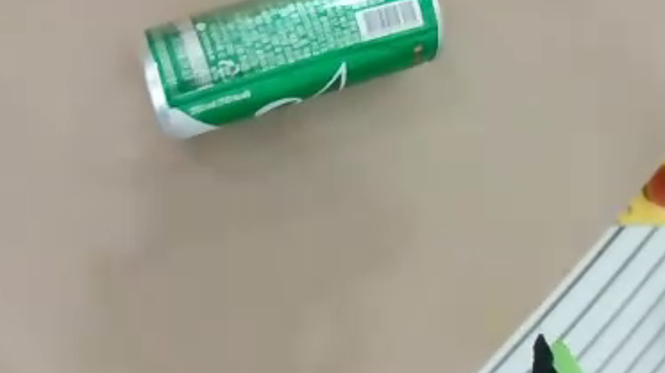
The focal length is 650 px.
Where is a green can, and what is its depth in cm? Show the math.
Pixel: (238, 61)
Edge pixels: (148, 89), (437, 1)
Size in pixels = √((437 − 148)² + (89 − 1)²) = 302 px
Actual size ≈ 13.3 cm
Distance = focal length × actual size / size in pixels = 650 × 13.3 / 302 = 28.6 cm
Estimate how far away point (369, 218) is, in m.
0.341
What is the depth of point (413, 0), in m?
0.278
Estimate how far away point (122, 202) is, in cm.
31.3
